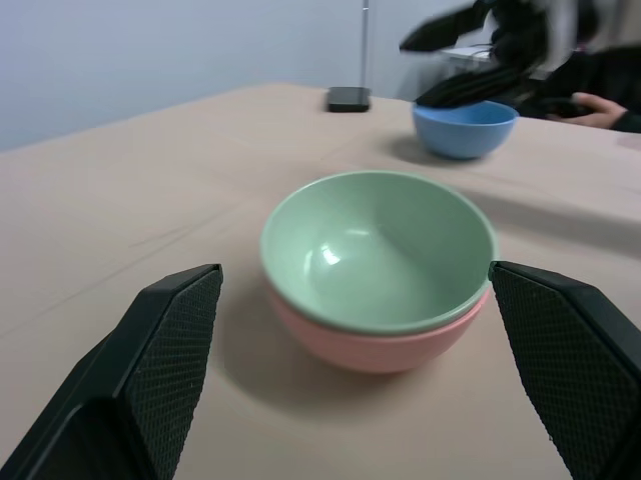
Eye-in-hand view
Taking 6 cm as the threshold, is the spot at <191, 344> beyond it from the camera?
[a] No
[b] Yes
[b]
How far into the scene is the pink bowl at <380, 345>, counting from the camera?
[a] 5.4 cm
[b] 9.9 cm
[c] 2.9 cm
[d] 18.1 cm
[d]
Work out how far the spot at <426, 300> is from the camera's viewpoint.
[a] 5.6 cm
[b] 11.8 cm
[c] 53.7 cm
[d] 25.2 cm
[d]
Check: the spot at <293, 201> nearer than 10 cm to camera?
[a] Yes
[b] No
[b]
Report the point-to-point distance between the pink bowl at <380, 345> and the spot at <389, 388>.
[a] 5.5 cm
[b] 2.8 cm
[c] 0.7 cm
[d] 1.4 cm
[a]
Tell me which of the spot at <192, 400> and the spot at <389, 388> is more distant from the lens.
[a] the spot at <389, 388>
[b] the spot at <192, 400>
[a]
